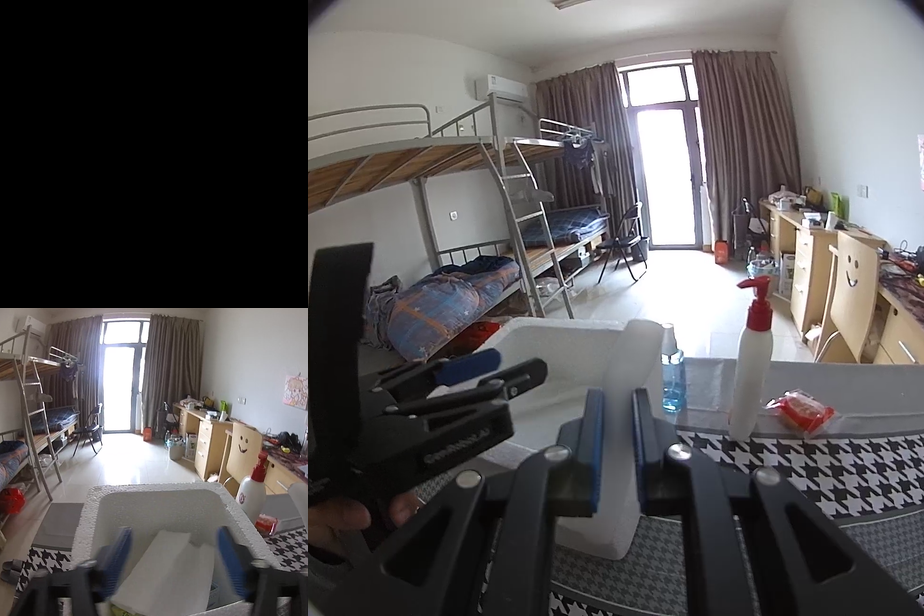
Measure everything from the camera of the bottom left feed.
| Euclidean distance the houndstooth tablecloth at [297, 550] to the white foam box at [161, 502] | 0.36 m |
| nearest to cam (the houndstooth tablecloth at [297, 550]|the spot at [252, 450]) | the houndstooth tablecloth at [297, 550] |
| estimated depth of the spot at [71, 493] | 1.75 m |
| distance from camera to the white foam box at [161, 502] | 0.21 m |
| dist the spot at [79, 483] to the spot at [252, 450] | 1.81 m |
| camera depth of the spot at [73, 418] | 3.01 m |
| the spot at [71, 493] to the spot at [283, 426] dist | 2.28 m |
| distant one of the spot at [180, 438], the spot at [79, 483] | the spot at [180, 438] |
